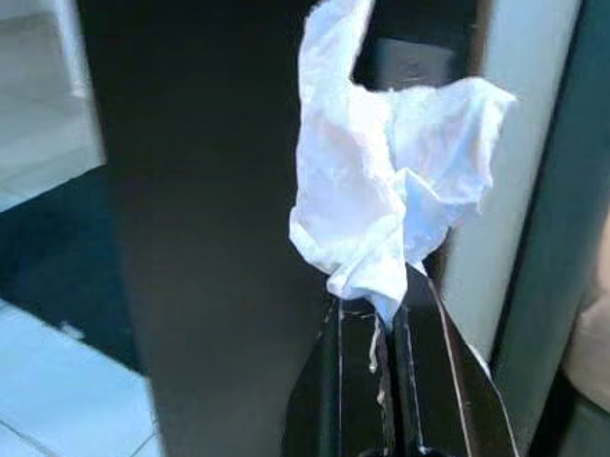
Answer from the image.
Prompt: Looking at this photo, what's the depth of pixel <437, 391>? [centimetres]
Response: 7.3

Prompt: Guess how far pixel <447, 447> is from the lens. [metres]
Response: 0.067

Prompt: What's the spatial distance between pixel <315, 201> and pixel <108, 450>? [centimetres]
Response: 111.1

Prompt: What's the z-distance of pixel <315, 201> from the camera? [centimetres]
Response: 10.3

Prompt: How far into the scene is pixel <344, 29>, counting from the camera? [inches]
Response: 4.1

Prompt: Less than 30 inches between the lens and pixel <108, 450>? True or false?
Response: false

